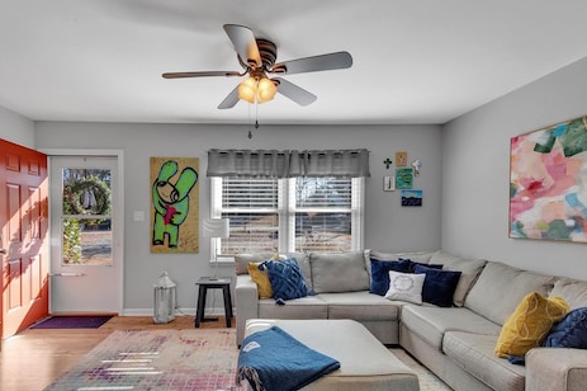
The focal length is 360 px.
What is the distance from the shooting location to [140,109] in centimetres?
383

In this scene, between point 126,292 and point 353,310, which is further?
point 126,292

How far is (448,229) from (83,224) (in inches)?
179

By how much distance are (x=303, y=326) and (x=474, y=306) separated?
5.24ft

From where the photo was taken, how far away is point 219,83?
124 inches

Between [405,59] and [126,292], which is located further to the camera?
[126,292]

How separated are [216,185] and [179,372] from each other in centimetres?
236

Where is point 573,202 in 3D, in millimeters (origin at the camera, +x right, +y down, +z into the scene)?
(2025, 67, 2933)

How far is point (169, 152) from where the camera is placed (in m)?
4.42

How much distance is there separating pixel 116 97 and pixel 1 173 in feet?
4.45

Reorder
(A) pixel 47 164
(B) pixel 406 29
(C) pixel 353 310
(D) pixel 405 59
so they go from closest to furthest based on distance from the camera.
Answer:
(B) pixel 406 29
(D) pixel 405 59
(C) pixel 353 310
(A) pixel 47 164

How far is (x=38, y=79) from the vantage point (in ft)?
9.57

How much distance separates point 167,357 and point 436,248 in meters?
3.54

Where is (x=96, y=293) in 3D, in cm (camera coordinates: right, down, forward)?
(-249, 124, 424)

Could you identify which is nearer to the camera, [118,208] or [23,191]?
[23,191]

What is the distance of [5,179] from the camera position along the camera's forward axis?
3.32m

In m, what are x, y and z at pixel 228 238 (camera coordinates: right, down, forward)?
(-0.83, 0.54, 4.49)

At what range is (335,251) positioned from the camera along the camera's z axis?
4.71 m

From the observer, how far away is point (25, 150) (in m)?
3.67

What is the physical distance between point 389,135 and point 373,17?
266cm

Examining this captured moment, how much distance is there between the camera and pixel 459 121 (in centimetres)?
454

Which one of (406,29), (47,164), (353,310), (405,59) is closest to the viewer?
(406,29)

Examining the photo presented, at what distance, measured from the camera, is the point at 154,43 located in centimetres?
240
